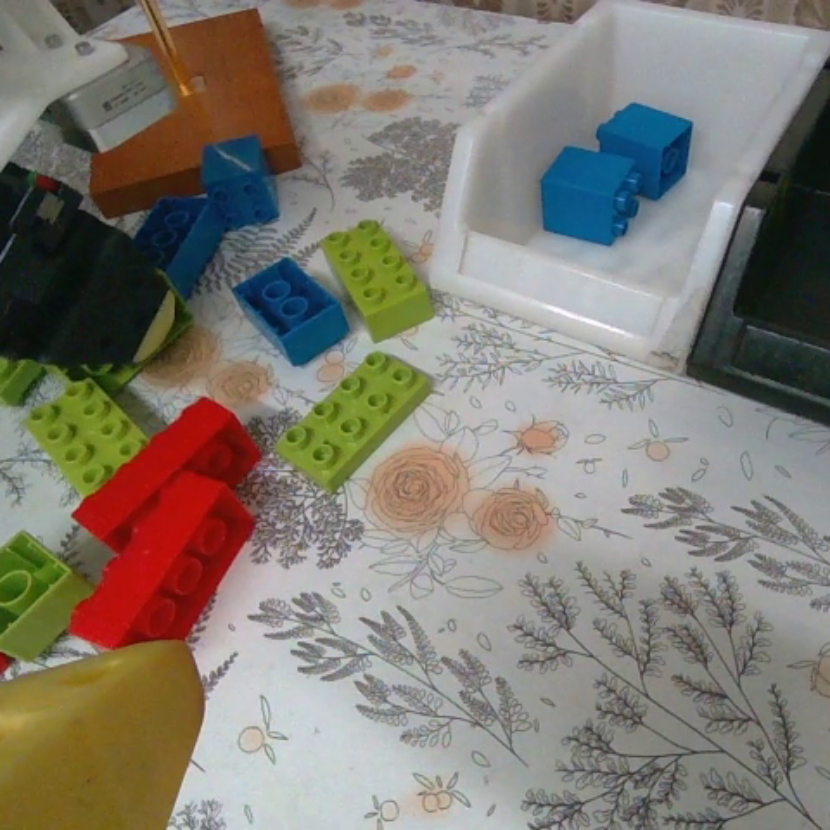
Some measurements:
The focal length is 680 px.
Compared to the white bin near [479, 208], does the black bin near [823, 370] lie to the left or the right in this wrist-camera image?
Right.
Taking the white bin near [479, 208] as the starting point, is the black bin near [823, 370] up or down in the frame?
Down.
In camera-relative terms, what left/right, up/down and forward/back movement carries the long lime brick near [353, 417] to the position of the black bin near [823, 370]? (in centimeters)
Right by 17.7 centimetres, up by 1.7 centimetres, back by 3.6 centimetres.
